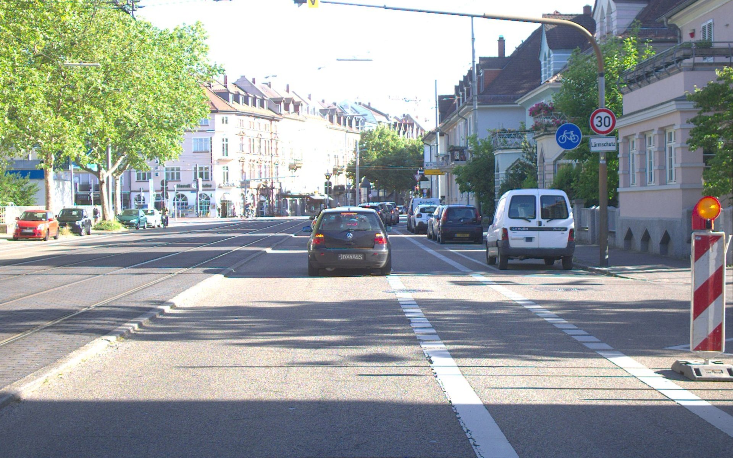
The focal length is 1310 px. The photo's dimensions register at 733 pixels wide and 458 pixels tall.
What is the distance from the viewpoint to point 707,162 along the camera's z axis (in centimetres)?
3101

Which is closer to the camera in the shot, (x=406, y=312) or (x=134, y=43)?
(x=406, y=312)

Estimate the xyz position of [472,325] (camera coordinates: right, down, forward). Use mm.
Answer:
(1312, 1220, 15858)

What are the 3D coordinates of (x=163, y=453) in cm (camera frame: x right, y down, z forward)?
(-122, 139, 797)

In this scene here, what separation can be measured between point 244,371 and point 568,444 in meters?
4.09

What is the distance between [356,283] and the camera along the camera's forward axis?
24.2 m

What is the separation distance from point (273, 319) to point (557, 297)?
5.41 m

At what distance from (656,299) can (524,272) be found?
24.5ft

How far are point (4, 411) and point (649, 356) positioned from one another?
21.7 feet

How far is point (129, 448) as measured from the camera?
8.12 metres

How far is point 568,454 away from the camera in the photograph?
8.09 metres

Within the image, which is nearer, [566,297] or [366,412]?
[366,412]

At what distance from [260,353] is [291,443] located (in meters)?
4.81

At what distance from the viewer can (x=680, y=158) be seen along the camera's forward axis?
3322cm

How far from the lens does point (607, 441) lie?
8.60 meters

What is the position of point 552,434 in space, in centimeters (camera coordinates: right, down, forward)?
(126, 140, 876)

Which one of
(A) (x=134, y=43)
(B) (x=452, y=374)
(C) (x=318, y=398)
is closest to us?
(C) (x=318, y=398)

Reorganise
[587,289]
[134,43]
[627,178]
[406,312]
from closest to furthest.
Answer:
[406,312] → [587,289] → [627,178] → [134,43]

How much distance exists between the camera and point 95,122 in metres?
75.3

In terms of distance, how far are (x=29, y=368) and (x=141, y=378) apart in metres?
0.99

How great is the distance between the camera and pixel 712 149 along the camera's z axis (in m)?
31.0

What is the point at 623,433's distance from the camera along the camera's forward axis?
8704mm

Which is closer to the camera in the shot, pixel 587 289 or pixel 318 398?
pixel 318 398
